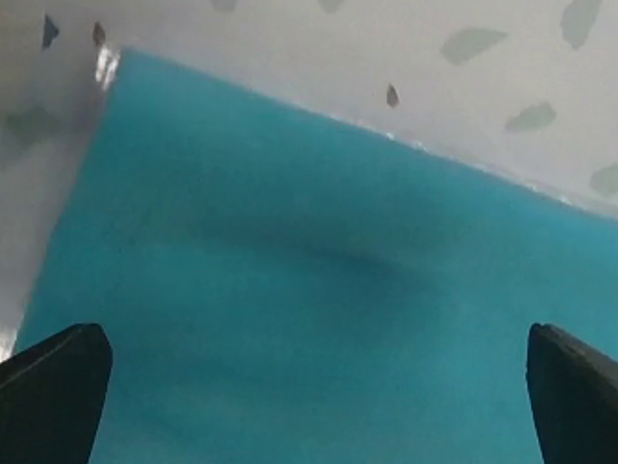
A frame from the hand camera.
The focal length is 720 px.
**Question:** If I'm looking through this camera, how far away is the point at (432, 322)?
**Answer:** approximately 19.3 centimetres

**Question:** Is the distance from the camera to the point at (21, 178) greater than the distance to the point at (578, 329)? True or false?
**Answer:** false

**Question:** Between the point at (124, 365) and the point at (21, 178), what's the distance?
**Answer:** approximately 5.1 centimetres

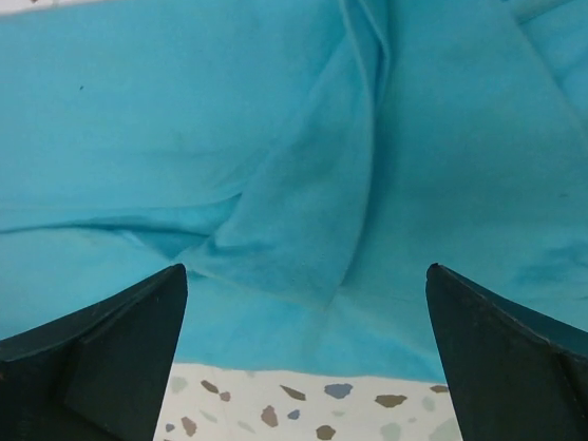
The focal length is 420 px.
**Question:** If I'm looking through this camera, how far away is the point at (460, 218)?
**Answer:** approximately 18.8 centimetres

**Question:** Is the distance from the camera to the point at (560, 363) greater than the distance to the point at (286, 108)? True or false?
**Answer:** false

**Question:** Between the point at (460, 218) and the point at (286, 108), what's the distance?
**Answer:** approximately 9.5 centimetres

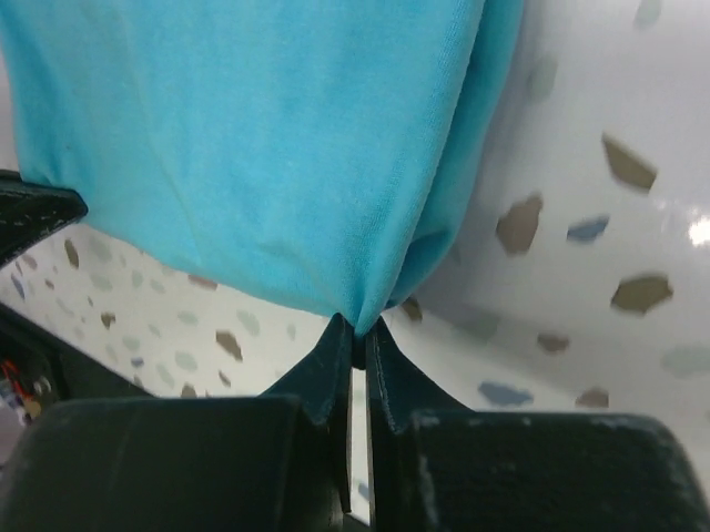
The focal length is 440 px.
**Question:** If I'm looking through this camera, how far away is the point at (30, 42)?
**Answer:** approximately 18.4 centimetres

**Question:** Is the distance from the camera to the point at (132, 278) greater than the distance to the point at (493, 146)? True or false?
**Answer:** true

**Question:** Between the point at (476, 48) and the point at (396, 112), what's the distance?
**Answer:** approximately 2.6 centimetres

